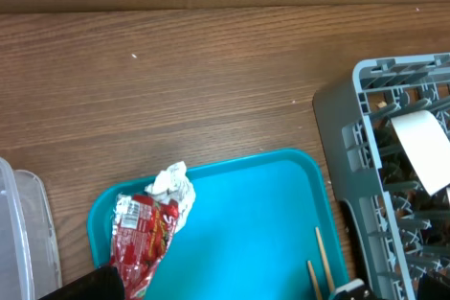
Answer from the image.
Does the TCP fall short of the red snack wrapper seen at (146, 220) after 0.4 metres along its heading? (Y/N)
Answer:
N
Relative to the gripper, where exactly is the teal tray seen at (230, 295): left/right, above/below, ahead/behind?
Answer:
0.053 metres left, 0.246 metres down, 0.219 metres forward
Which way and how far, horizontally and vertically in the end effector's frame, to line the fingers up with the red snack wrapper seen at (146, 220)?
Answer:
0.143 metres left, 0.132 metres down
